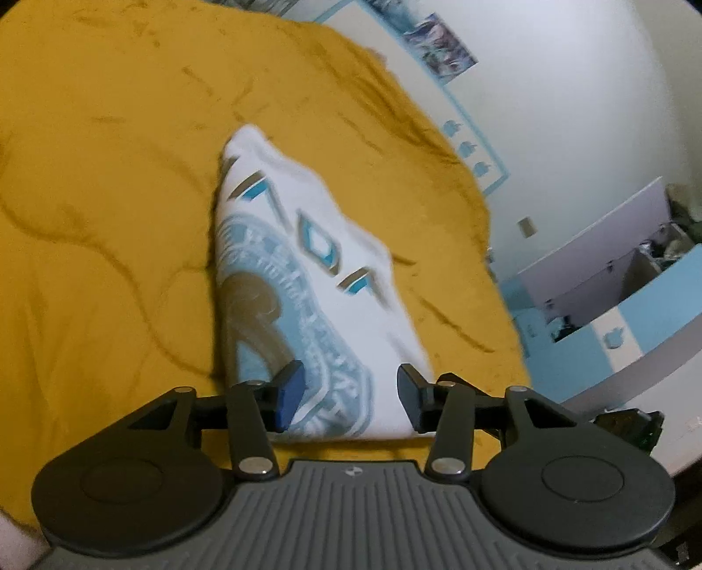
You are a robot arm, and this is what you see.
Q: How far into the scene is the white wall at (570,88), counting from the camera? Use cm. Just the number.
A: 151.0
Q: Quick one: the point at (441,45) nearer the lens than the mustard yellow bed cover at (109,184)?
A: No
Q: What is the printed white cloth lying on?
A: It is lying on the mustard yellow cover.
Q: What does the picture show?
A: A folded white cloth item with a blue and brown print lies on a mustard yellow bed cover, with a black gripper in front and blue and white furniture in the background.
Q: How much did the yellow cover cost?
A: The photo can't show what the yellow cover cost.
